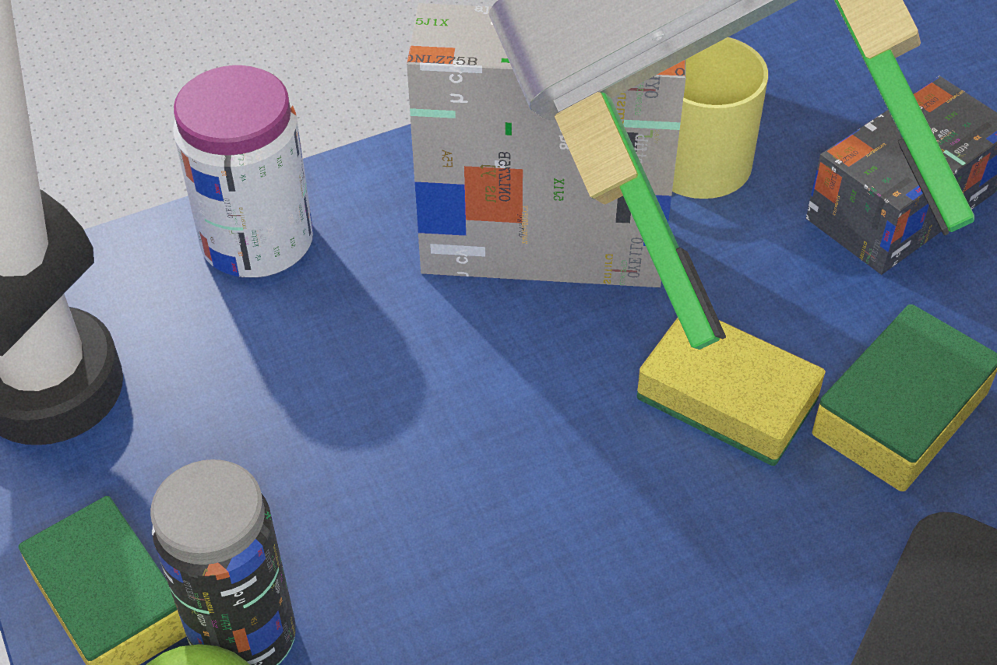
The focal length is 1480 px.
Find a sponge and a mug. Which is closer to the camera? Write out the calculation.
Sponge: pixel (905, 396), depth ≈ 91.8 cm
Mug: pixel (720, 129), depth ≈ 103.0 cm
Compare the depths: 91.8 < 103.0
Closer: sponge
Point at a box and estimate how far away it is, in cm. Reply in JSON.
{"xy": [883, 186], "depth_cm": 99.7}
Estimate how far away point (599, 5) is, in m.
0.56
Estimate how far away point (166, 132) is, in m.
2.13
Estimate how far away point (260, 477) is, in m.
0.93
